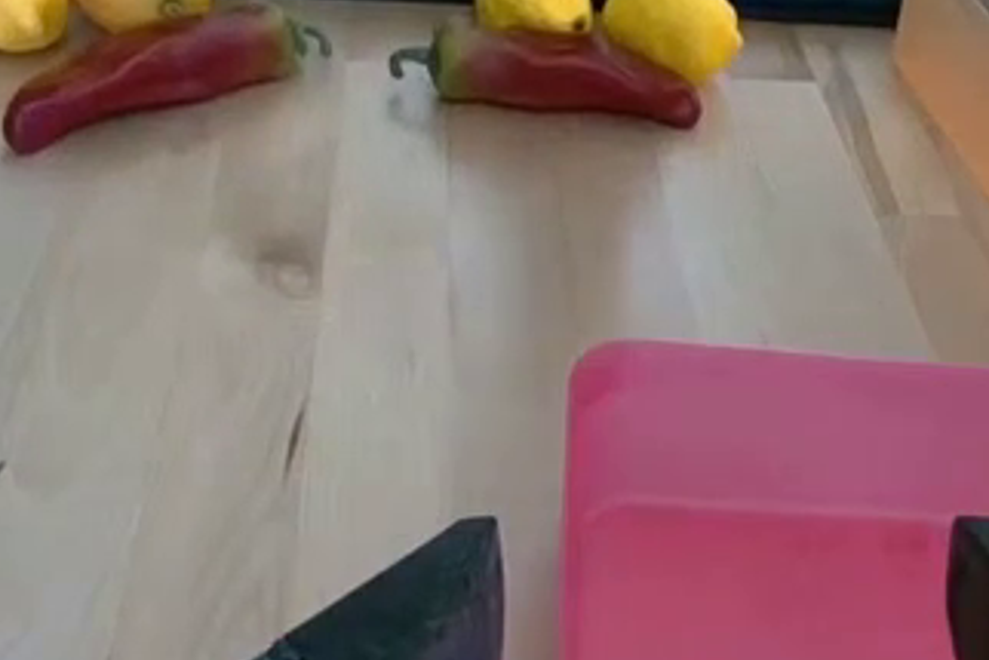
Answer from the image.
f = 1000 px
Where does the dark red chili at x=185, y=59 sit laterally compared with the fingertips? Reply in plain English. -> For the fingers to line up with the dark red chili at x=185, y=59, the hand should shift 200 mm left.
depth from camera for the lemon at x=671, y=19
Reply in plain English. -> Looking through the camera, the lemon at x=671, y=19 is about 467 mm away.
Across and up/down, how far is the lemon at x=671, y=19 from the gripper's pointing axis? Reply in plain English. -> To center the lemon at x=671, y=19 on the tool axis, the gripper moves 8 mm right and 55 mm up.
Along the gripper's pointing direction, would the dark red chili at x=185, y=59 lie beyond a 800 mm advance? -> Nope.
